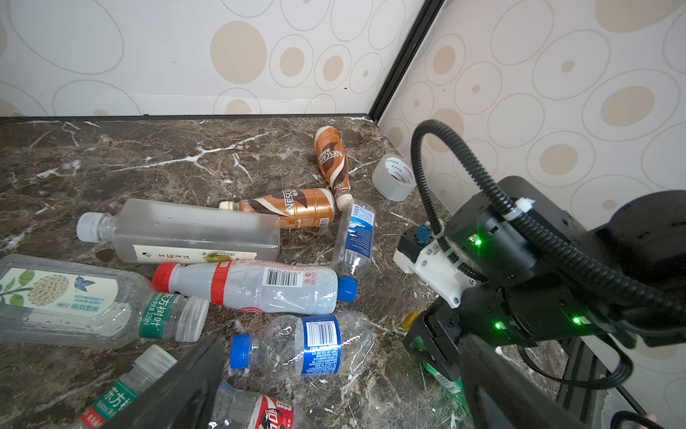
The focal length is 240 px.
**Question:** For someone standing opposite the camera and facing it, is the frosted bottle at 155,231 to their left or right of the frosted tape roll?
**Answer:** Right

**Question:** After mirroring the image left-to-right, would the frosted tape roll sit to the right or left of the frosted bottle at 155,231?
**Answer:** Left

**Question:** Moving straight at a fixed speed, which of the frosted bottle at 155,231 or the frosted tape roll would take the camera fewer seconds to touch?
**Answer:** The frosted bottle

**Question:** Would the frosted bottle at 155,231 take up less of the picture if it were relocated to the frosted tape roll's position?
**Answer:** Yes

